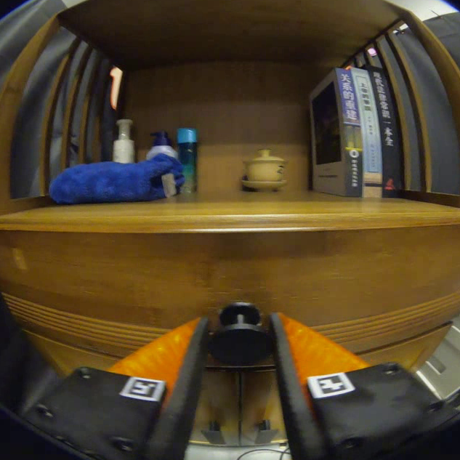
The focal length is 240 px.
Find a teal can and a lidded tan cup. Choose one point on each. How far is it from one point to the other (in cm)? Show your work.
Teal can: pixel (187, 158), depth ≈ 45.2 cm
Lidded tan cup: pixel (264, 169), depth ≈ 42.0 cm
Offset in the image plane ≈ 15.6 cm
Depth offset = 45.2 - 42.0 = 3.2 cm
Total distance = sqrt(offset in the image plane^2 + depth offset^2) = sqrt(15.6^2 + 3.2^2) = 15.9 cm
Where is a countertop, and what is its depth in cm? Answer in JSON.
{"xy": [231, 214], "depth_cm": 16.9}
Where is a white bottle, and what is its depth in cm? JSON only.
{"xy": [123, 142], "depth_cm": 44.7}
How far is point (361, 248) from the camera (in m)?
0.16
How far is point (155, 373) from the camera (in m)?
0.08
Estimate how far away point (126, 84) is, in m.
0.46
